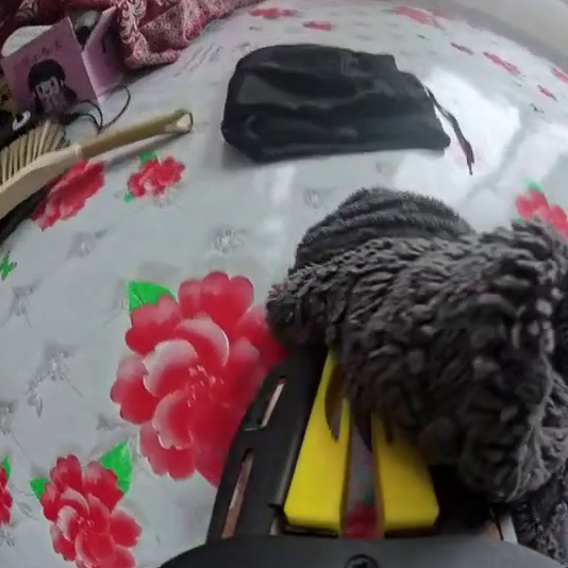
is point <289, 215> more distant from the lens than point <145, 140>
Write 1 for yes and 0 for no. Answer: 0
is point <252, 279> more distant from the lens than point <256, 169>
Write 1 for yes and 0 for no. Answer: 0
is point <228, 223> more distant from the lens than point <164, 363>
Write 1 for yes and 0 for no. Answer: 1
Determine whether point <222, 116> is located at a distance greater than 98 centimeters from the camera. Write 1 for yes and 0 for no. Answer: 0
